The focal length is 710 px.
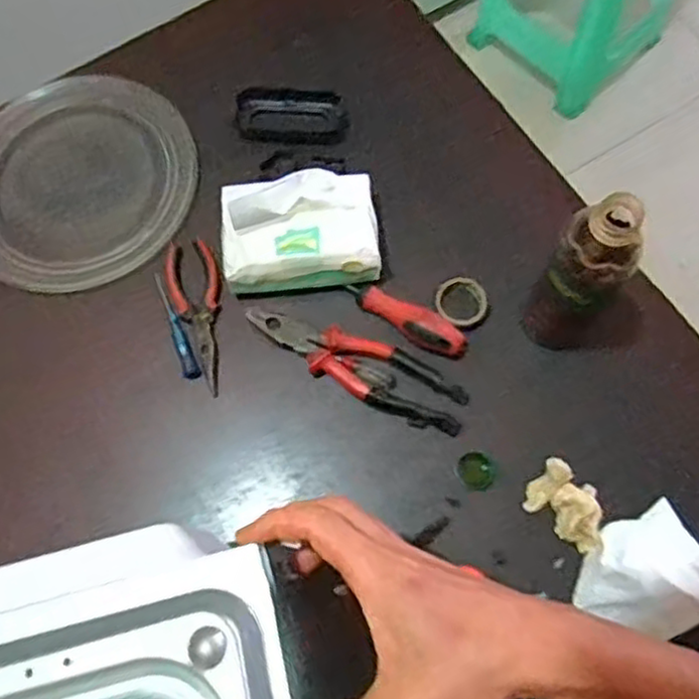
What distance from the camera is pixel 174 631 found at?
360 mm

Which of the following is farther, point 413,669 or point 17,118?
point 17,118

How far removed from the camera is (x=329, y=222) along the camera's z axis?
2.048 feet

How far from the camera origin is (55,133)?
745 millimetres

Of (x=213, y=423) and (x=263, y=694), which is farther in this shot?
(x=213, y=423)

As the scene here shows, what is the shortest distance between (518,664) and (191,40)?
0.71 meters

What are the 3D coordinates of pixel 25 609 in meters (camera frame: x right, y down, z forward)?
(-0.176, 0.140, 0.393)

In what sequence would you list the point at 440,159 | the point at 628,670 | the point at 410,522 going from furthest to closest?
the point at 440,159 → the point at 410,522 → the point at 628,670

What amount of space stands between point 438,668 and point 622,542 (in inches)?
12.65

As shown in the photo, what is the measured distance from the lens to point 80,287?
693mm

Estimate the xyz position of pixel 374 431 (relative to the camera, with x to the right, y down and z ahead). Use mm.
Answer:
(22, 72, 630)

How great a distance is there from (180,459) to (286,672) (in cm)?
31.0

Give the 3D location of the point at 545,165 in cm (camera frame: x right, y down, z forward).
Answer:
(19.8, -18.7, 70.5)

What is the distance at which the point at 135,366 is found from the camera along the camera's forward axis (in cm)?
66.2

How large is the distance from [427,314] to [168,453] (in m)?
0.26

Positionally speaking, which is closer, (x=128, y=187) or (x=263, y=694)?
(x=263, y=694)

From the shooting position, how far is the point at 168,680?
352 mm

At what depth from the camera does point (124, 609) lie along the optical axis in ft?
1.23

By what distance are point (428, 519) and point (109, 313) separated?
1.161ft

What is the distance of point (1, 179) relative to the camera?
2.413 feet

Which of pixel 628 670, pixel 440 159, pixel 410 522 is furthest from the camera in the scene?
pixel 440 159

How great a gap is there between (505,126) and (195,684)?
0.59 metres

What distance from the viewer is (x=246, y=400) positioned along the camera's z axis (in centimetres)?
64.7
